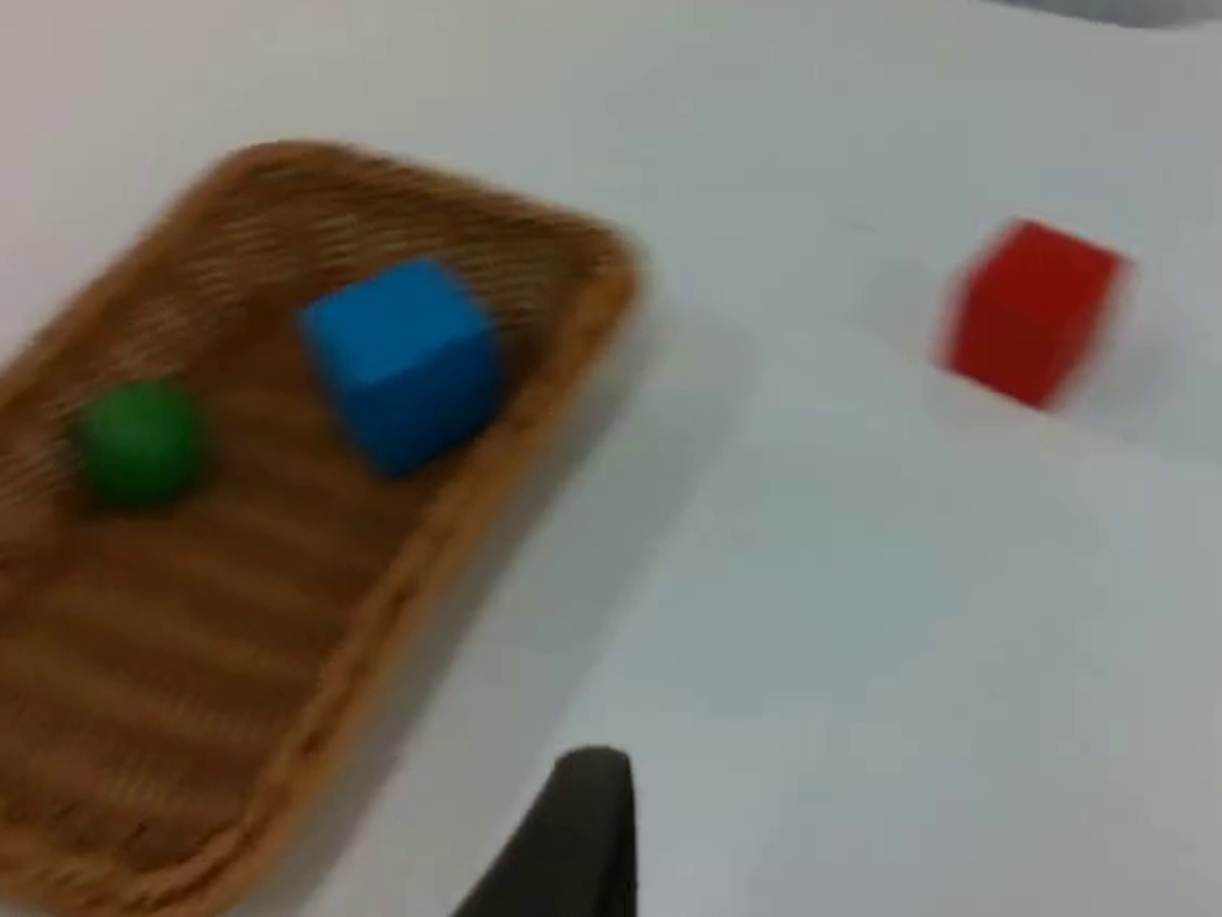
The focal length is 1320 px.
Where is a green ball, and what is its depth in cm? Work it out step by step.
Pixel: (141, 434)
Edges: (129, 385), (154, 506)
Apparent span = √((154 − 129)² + (506 − 385)²) = 124 px
True span ≈ 4.4 cm
Depth = focal length × true span / apparent span = 1320 × 4.4 / 124 = 46.8 cm
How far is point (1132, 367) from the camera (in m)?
0.537
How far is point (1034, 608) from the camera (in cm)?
46.1
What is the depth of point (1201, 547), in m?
0.477
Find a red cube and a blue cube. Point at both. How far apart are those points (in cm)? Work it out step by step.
Red cube: at (1036, 298), depth ≈ 49.4 cm
Blue cube: at (406, 347), depth ≈ 46.1 cm
Gap in the image plane ≈ 22.9 cm
Depth gap = 49.4 − 46.1 = 3.3 cm
Distance = √(gap in the image plane² + depth gap²) = √(22.9² + 3.3²) = 23.1 cm
